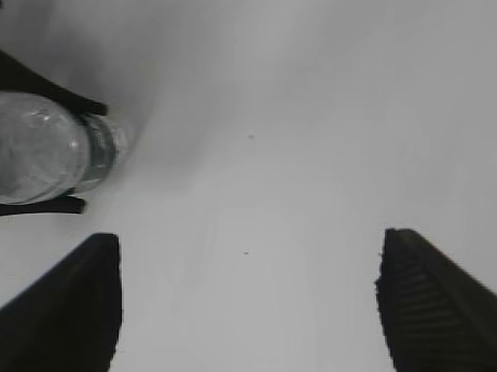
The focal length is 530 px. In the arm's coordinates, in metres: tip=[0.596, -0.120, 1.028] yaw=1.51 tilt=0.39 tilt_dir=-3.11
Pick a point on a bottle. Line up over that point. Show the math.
Bottle: pixel (41, 149)
Where the gripper would land: (261, 184)
Gap right in the picture ≈ -0.106 m
Gap up in the picture ≈ 0.026 m
Picture right, in the arm's axes = (cos(yaw), sin(yaw)) = (cos(1.51), sin(1.51)) = (0.061, 0.998)
Picture up, in the arm's axes = (-sin(yaw), cos(yaw)) = (-0.998, 0.061)
Move = gap right × picture right + gap up × picture up = -0.106 × (0.061, 0.998) + 0.026 × (-0.998, 0.061) = (-0.032, -0.104) m
New position = tip + move = (0.596, -0.120) + (-0.032, -0.104) = (0.564, -0.224) m
Distance to move = √((-0.032)² + (-0.104)²) = 0.109 m
Lined up before the move (within 0.02 m)? 0.109 ≥ 0.02, so no
